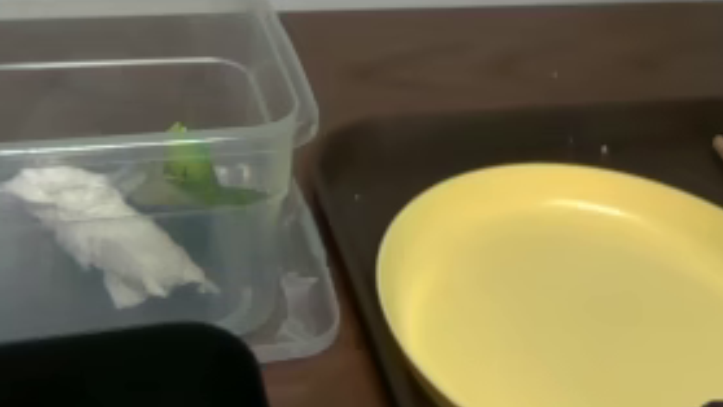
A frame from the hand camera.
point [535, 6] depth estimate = 0.658 m
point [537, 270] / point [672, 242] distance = 0.069 m
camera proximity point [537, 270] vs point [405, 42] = point [537, 270]
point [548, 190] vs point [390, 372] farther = point [548, 190]
